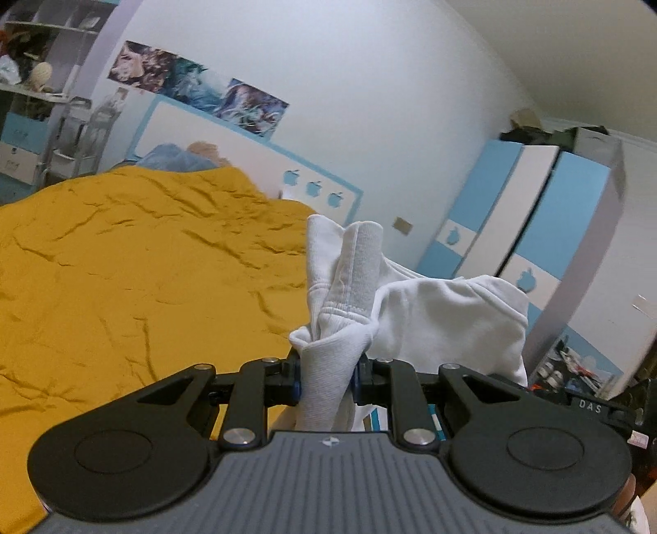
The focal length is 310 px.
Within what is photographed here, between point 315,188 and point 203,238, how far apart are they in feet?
3.695

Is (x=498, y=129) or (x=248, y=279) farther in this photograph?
(x=498, y=129)

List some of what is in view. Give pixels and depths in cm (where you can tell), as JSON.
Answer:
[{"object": "small white garment", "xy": [415, 304]}, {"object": "wrinkled mustard-yellow cover", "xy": [136, 263], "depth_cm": 65.1}]

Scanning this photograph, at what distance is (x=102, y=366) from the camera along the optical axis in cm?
35.2

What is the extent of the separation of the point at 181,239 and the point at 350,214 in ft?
4.587

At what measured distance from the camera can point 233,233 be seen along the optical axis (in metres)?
1.302

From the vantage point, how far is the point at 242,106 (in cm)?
169.2

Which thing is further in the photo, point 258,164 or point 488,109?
point 488,109

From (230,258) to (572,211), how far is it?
6.349 feet

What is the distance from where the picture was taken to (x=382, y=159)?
82.94 inches

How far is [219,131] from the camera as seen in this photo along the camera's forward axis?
1689 mm

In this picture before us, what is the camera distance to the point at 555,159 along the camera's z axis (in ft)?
5.122

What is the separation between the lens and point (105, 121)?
1.251 m

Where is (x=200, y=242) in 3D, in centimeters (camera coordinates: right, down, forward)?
(-45.9, -11.1, 102.0)

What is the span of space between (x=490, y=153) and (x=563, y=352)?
1.684 m

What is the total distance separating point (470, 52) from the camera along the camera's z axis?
6.073 ft

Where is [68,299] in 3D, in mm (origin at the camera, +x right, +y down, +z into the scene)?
(-473, 46, 401)

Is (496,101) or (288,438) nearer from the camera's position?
(288,438)
